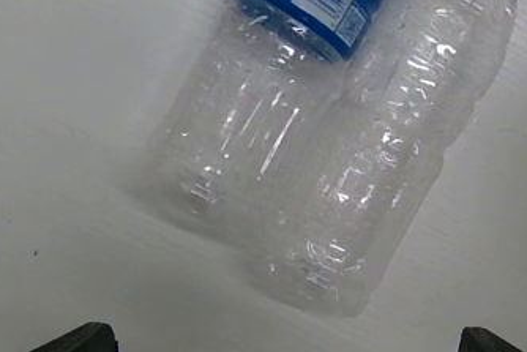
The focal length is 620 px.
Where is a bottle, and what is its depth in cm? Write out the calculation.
Location: (428, 62)
Edges: (354, 62), (465, 125)
Apparent size = √((465 − 354)² + (125 − 62)²) = 128 px
Real size ≈ 5.9 cm
Depth = focal length × real size / apparent size = 620 × 5.9 / 128 = 28.6 cm
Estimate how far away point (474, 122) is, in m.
0.330
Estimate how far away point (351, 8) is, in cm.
25.8
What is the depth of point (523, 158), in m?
0.336
